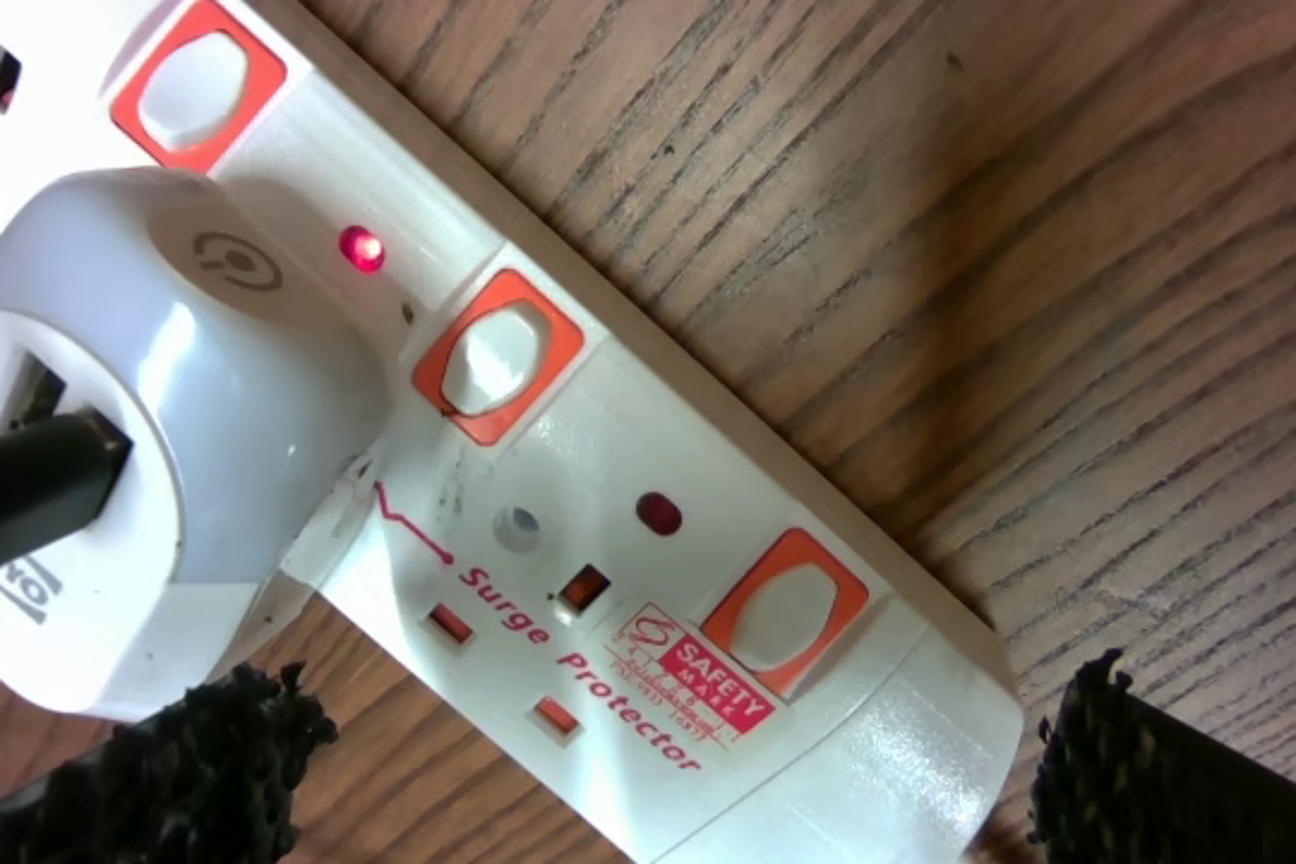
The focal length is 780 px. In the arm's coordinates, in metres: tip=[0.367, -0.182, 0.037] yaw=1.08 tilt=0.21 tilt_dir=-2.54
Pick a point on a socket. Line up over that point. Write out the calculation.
Socket: pixel (711, 598)
Going straight down, the gripper lands at: (704, 625)
Offset right in the image ≈ 0.001 m
Offset up in the image ≈ 0.004 m
Image right, in the arm's axes = (cos(yaw), sin(yaw)) = (cos(1.08), sin(1.08)) = (0.471, 0.882)
Image up, in the arm's axes = (-sin(yaw), cos(yaw)) = (-0.882, 0.471)
Move = offset right × image right + offset up × image up = 0.001 × (0.471, 0.882) + 0.004 × (-0.882, 0.471) = (-0.003, 0.003) m
Target = tip + move = (0.367, -0.182) + (-0.003, 0.003) = (0.364, -0.179) m
Distance to move = √((-0.003)² + 0.003²) = 0.004 m
Lined up before moving (within 0.02 m)? 0.004 < 0.02, so yes
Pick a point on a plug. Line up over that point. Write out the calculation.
Plug: pixel (147, 411)
Going straight down, the gripper lands at: (704, 625)
Offset right in the image ≈ -0.052 m
Offset up in the image ≈ 0.039 m
Image right, in the arm's axes = (cos(yaw), sin(yaw)) = (cos(1.08), sin(1.08)) = (0.471, 0.882)
Image up, in the arm's axes = (-sin(yaw), cos(yaw)) = (-0.882, 0.471)
Move = offset right × image right + offset up × image up = -0.052 × (0.471, 0.882) + 0.039 × (-0.882, 0.471) = (-0.059, -0.027) m
Target = tip + move = (0.367, -0.182) + (-0.059, -0.027) = (0.308, -0.209) m
Distance to move = √((-0.059)² + (-0.027)²) = 0.065 m
Lined up before moving (within 0.02 m)? 0.065 ≥ 0.02, so no
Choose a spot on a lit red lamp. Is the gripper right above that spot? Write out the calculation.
Lit red lamp: pixel (361, 248)
Going straight down, the gripper lands at: (704, 625)
Offset right in the image ≈ -0.048 m
Offset up in the image ≈ 0.052 m
Image right, in the arm's axes = (cos(yaw), sin(yaw)) = (cos(1.08), sin(1.08)) = (0.471, 0.882)
Image up, in the arm's axes = (-sin(yaw), cos(yaw)) = (-0.882, 0.471)
Move = offset right × image right + offset up × image up = -0.048 × (0.471, 0.882) + 0.052 × (-0.882, 0.471) = (-0.068, -0.018) m
Target = tip + move = (0.367, -0.182) + (-0.068, -0.018) = (0.299, -0.200) m
Distance to move = √((-0.068)² + (-0.018)²) = 0.070 m
Lined up (within 0.02 m)? 0.070 ≥ 0.02, so no
